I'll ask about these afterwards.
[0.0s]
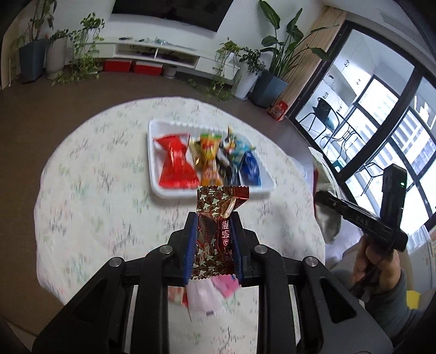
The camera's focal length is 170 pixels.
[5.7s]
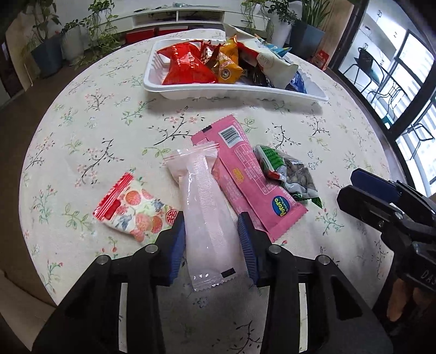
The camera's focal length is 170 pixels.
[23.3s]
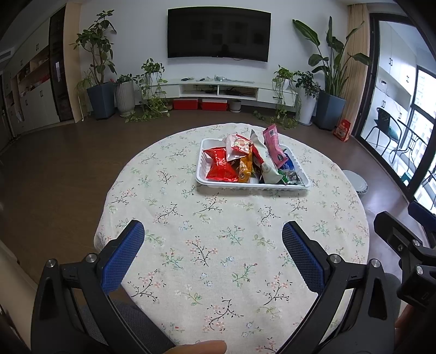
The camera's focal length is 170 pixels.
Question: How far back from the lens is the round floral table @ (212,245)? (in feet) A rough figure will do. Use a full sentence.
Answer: The camera sees the round floral table @ (212,245) at a depth of 1 ft.

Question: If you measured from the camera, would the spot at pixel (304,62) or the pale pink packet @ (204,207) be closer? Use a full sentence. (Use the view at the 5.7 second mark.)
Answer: Between the pale pink packet @ (204,207) and the spot at pixel (304,62), the nearer to the camera turns out to be the pale pink packet @ (204,207).

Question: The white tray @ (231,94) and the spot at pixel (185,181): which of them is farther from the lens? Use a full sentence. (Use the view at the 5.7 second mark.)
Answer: In terms of distance to the camera, between the white tray @ (231,94) and the spot at pixel (185,181) the larger belongs to the white tray @ (231,94).

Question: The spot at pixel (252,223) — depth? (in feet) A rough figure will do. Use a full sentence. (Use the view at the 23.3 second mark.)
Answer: The distance from the camera to the spot at pixel (252,223) is 1 ft.

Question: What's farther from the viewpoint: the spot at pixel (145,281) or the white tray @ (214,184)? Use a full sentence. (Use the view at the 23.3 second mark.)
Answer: Depth comparison of the spot at pixel (145,281) and the white tray @ (214,184): the farther is the white tray @ (214,184).

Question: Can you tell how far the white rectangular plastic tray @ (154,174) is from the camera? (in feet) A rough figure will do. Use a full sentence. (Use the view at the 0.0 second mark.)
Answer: Along the camera's viewing axis, the white rectangular plastic tray @ (154,174) is 1 ft out.

